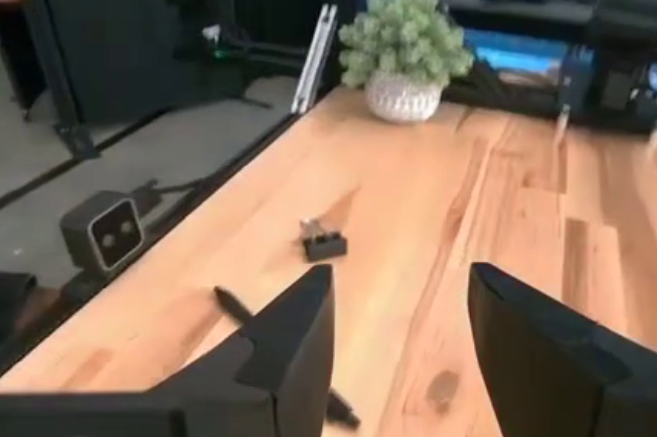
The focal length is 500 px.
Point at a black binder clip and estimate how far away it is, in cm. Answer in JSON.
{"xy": [326, 244], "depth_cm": 39.0}
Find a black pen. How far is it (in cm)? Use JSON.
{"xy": [340, 416], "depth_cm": 27.7}
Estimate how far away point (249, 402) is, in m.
0.050
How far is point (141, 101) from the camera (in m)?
2.487
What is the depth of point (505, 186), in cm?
49.6
